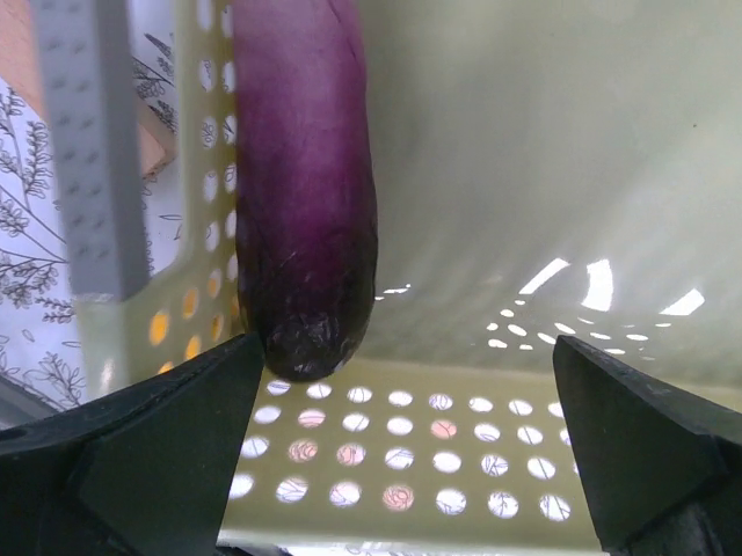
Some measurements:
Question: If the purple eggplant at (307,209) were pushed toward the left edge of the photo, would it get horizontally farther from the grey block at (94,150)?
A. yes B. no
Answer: B

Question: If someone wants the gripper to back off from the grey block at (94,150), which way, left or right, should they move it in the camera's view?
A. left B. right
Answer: B

